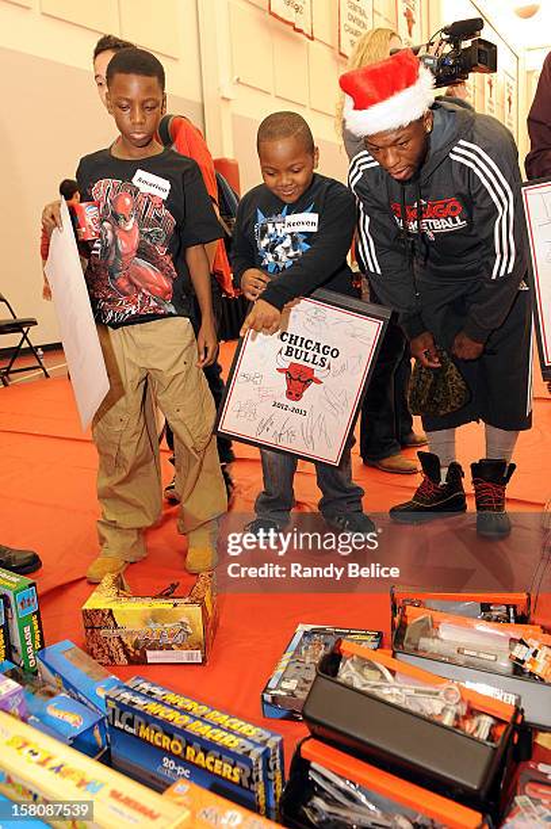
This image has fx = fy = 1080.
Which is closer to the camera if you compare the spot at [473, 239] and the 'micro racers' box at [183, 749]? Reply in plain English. Looking at the spot at [473, 239] and the 'micro racers' box at [183, 749], what sits nearer the lens is the 'micro racers' box at [183, 749].
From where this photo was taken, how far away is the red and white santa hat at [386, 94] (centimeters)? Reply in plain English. The distance from the camera to the red and white santa hat at [386, 94] is 301.2 cm.
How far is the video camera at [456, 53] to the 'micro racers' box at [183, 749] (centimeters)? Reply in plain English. The vector from the video camera at [456, 53] to the 'micro racers' box at [183, 749] has a length of 245.2 cm.
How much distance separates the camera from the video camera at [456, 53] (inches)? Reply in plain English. Relative to the camera, the video camera at [456, 53] sits at a depth of 142.0 in.
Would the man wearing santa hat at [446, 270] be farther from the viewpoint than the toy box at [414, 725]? yep
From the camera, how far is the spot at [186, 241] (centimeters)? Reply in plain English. Relative to the camera, the spot at [186, 241] sits at a depth of 335.4 cm.
